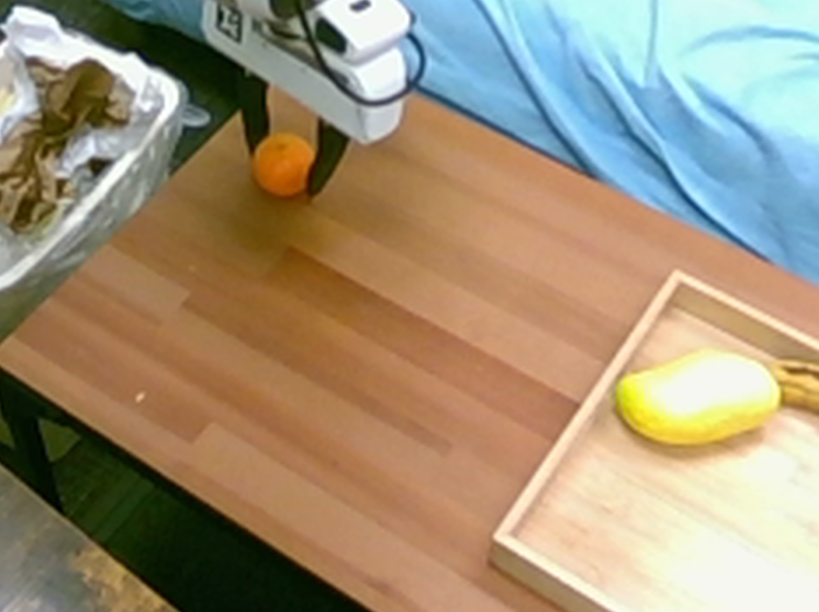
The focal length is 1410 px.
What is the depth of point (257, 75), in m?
1.20
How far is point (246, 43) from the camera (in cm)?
117.8
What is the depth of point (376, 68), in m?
1.08
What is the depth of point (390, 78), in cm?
109.6
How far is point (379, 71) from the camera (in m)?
1.09
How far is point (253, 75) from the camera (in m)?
1.20
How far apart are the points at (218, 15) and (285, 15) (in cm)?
21.8
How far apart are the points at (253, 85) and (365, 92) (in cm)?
15.2
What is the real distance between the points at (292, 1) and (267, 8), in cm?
2.0
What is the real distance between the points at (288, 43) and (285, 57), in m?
0.01
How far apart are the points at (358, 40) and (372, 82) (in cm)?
3.9
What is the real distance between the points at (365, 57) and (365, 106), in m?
0.04
